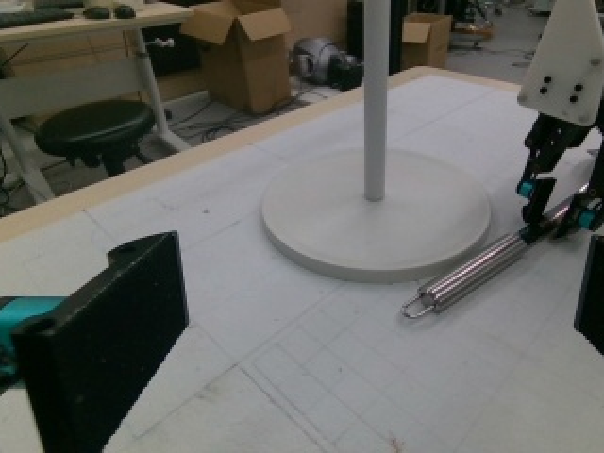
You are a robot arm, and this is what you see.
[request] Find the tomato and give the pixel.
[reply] I'd need a view that shows the tomato, and this one doesn't.
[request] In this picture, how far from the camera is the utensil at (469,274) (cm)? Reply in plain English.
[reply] 28.7 centimetres from the camera.
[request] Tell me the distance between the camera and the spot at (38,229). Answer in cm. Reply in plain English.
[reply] Its depth is about 40.0 centimetres.
